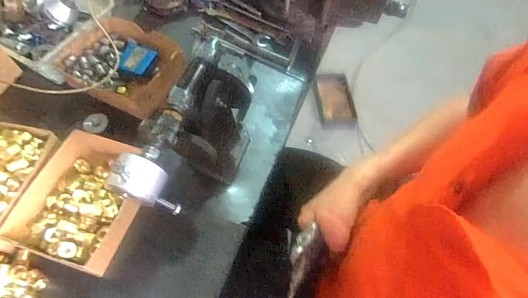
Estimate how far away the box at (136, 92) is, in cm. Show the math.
Edge pixels: (61, 49), (166, 102)
Real size: about 18.9 cm
Size in pixels = sqrt((166 - 61)^2 + (102 - 49)^2) = 118 px
Focal length: about 340 px
Distance = focal length * real size / size in pixels = 340 * 18.9 / 118 = 54.5 cm
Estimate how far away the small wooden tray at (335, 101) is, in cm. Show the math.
Edge pixels: (328, 73), (340, 128)
Real size: about 21.8 cm
Size in pixels = sqrt((340 - 328)^2 + (128 - 73)^2) = 56 px
Distance = focal length * real size / size in pixels = 340 * 21.8 / 56 = 132.4 cm
